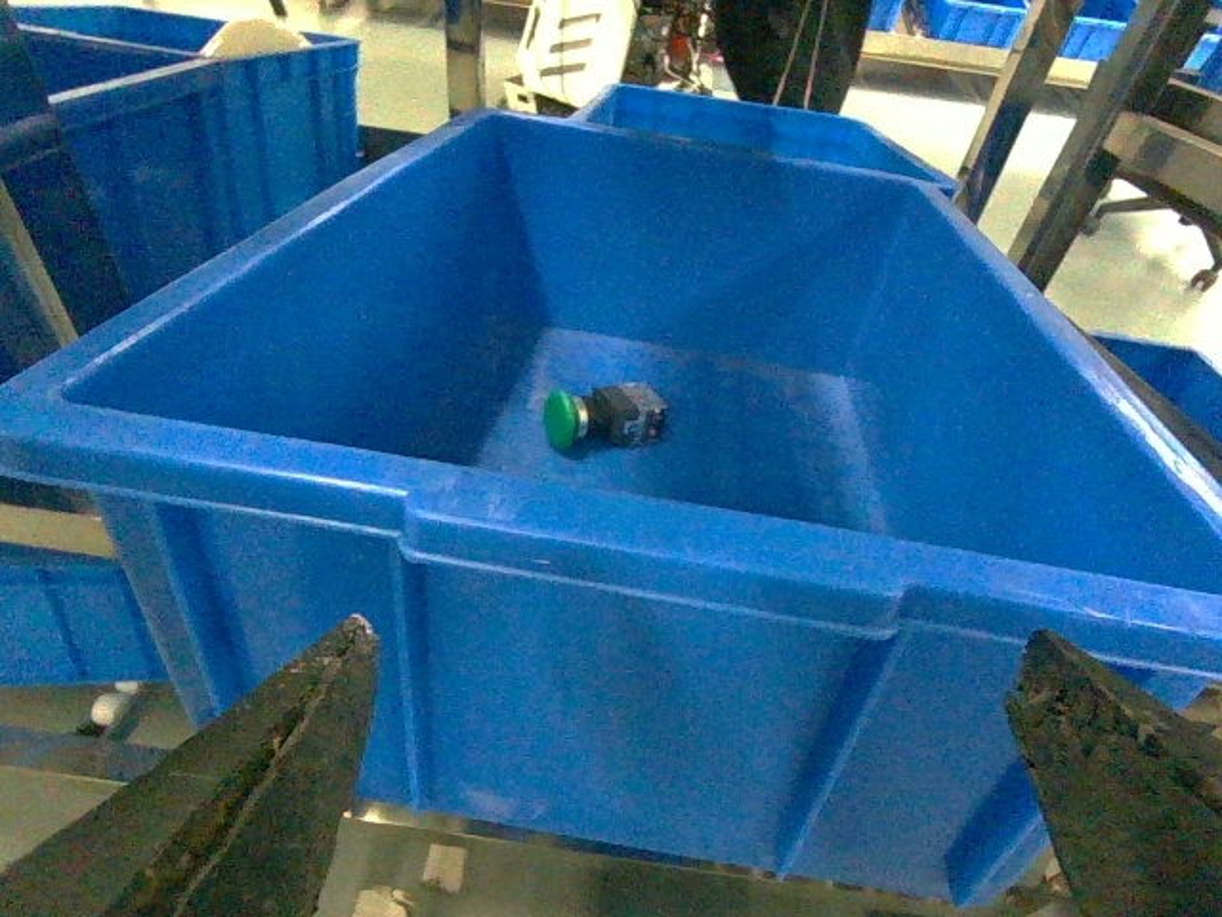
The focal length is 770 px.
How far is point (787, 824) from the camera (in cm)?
25.0
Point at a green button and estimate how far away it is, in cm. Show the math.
Pixel: (562, 421)
Edges: (562, 390), (562, 449)
Size in the image = 449 - 390 = 59 px
Actual size ≈ 3.9 cm
Distance from the camera = focal length · actual size / size in the image = 770 · 3.9 / 59 = 50.9 cm
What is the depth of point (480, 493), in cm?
18.0
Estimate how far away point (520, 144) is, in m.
0.584
